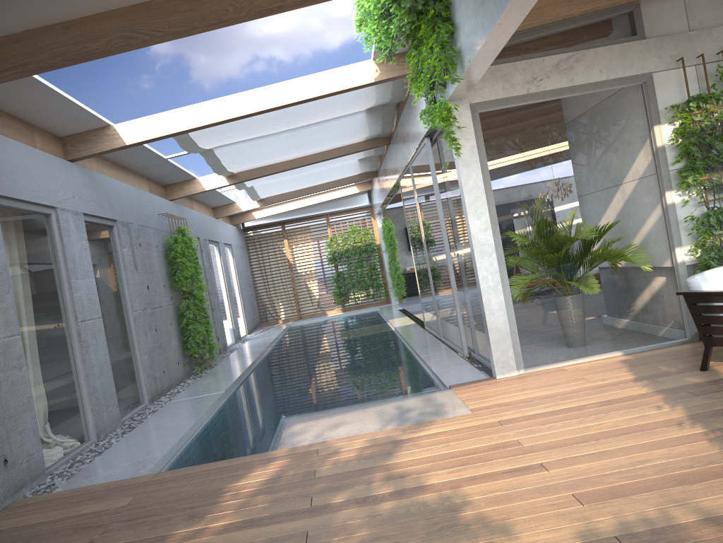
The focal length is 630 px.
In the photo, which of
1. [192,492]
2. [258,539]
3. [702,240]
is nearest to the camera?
[258,539]

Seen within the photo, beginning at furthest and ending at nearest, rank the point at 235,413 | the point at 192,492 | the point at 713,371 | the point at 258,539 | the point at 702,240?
the point at 235,413 → the point at 702,240 → the point at 713,371 → the point at 192,492 → the point at 258,539

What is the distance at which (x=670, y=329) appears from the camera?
20.2ft

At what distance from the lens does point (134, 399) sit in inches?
312

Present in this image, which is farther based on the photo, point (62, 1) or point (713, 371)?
point (713, 371)

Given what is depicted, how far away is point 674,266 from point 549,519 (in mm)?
4103

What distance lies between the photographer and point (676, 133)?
19.7ft

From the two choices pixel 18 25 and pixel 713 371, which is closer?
pixel 18 25

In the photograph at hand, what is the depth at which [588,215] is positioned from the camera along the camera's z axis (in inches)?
241

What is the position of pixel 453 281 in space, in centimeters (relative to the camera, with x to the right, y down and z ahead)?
(112, 12, 763)

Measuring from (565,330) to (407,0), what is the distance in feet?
11.1

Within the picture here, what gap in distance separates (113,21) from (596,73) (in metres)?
4.35

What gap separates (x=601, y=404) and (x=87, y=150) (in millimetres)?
6035

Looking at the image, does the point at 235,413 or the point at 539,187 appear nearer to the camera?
the point at 539,187

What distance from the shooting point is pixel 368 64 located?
7.28 metres

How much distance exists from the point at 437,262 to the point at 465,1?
4264mm

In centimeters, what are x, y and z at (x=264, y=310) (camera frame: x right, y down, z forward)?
(-324, 131, 2093)

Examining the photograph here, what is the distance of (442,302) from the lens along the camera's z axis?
8.73 meters

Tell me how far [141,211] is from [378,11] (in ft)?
17.4

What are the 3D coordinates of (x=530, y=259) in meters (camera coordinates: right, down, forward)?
(1.65, -0.11, 6.10)

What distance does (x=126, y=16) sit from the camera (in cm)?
460

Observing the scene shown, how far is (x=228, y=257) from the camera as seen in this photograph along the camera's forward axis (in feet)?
53.8

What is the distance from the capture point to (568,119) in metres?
6.11
